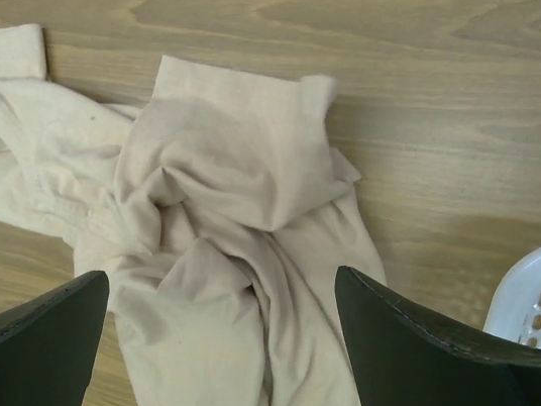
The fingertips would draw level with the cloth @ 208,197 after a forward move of 132 mm.
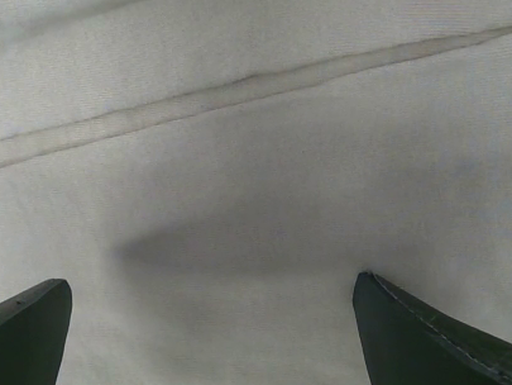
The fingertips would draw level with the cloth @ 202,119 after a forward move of 35 mm.
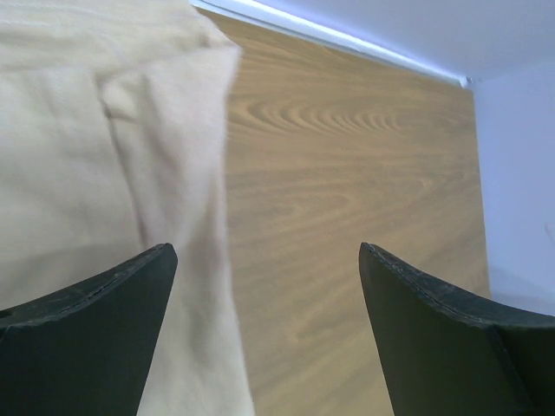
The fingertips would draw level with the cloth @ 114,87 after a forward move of 81 mm.
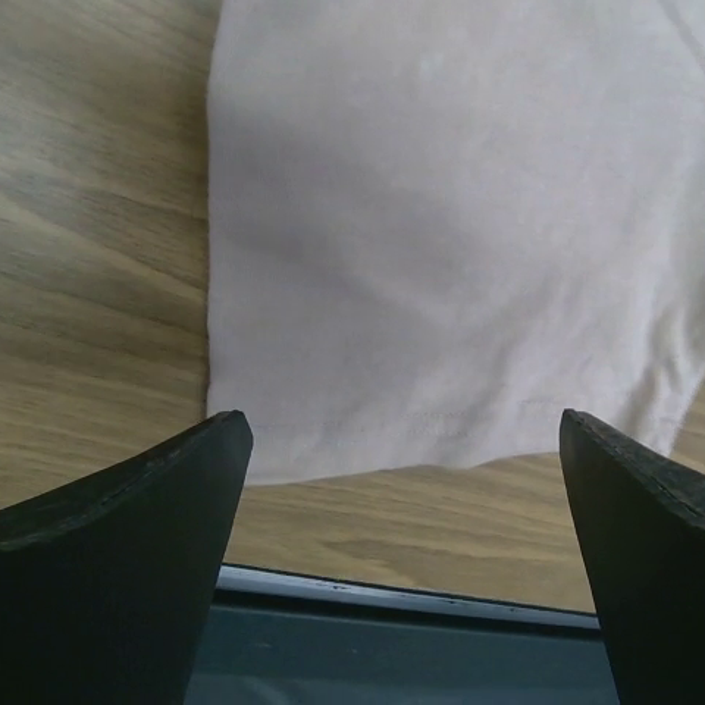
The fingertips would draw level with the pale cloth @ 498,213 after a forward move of 59 mm.
